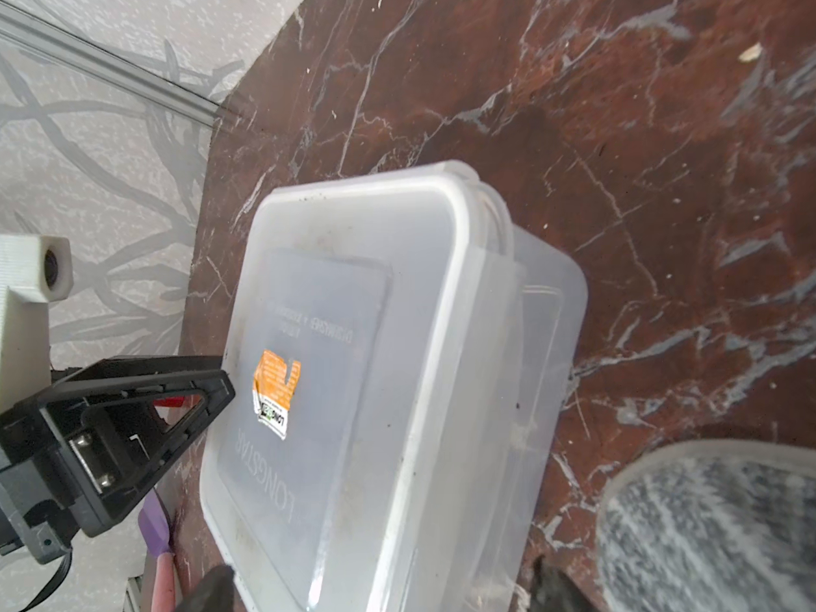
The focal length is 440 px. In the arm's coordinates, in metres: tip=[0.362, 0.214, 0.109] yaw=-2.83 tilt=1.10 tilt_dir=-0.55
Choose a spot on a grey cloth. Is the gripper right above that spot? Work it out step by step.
Grey cloth: at (807, 582)
Where the gripper would land: (588, 546)
Offset right in the picture ≈ 0.056 m
Offset up in the picture ≈ 0.001 m
Picture right, in the arm's axes = (cos(yaw), sin(yaw)) = (cos(-2.83), sin(-2.83)) = (-0.952, -0.307)
Picture up, in the arm's axes = (-sin(yaw), cos(yaw)) = (0.307, -0.952)
Move = offset right × picture right + offset up × picture up = 0.056 × (-0.952, -0.307) + 0.001 × (0.307, -0.952) = (-0.053, -0.018) m
New position = tip + move = (0.362, 0.214) + (-0.053, -0.018) = (0.309, 0.196) m
Distance to move = √((-0.053)² + (-0.018)²) = 0.056 m
Lined up (within 0.02 m)? 0.056 ≥ 0.02, so no
